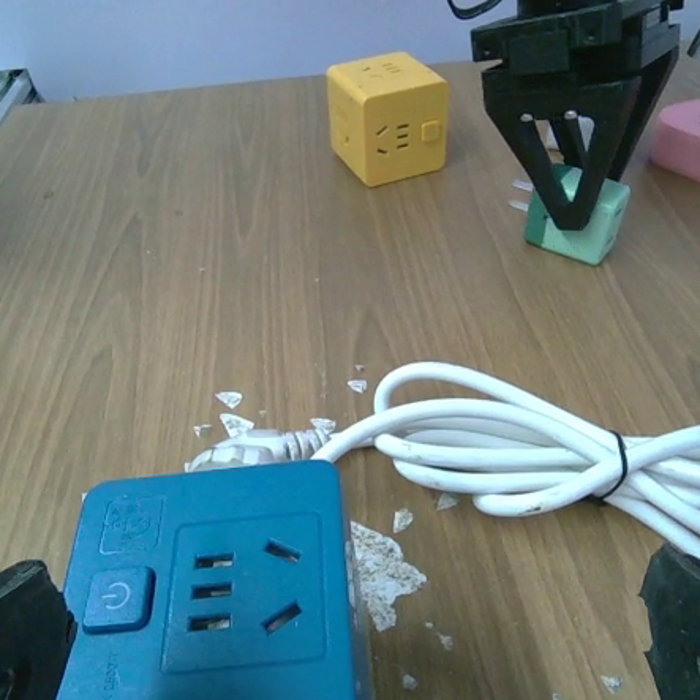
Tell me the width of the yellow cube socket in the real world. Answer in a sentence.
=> The yellow cube socket is roughly 7.7 centimeters across.
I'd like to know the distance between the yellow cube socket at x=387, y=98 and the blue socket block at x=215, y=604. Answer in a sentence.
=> The real-world distance between the yellow cube socket at x=387, y=98 and the blue socket block at x=215, y=604 is approximately 32.8 centimeters.
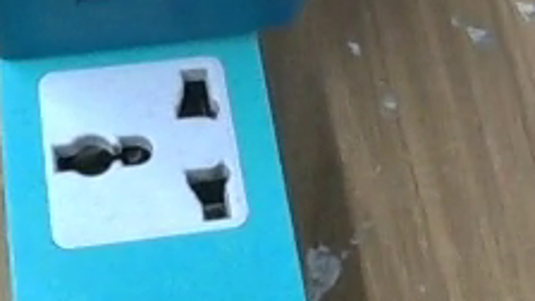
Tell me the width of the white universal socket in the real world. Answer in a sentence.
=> The white universal socket is roughly 3.4 centimeters across.
